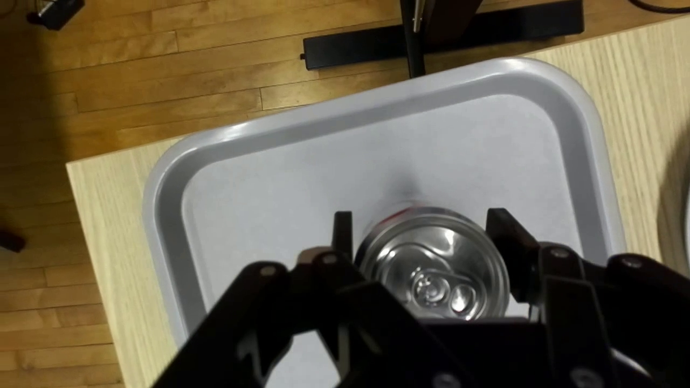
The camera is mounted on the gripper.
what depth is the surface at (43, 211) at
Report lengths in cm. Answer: I'd estimate 109.9 centimeters.
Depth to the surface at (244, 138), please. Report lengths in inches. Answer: Close to 10.3 inches.
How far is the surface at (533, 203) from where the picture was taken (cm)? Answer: It's roughly 26.0 centimeters from the lens.
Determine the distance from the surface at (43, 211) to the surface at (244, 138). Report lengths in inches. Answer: Just about 45.2 inches.
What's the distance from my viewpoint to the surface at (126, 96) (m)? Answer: Approximately 1.050 meters.
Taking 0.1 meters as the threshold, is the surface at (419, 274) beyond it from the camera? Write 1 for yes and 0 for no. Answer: 1
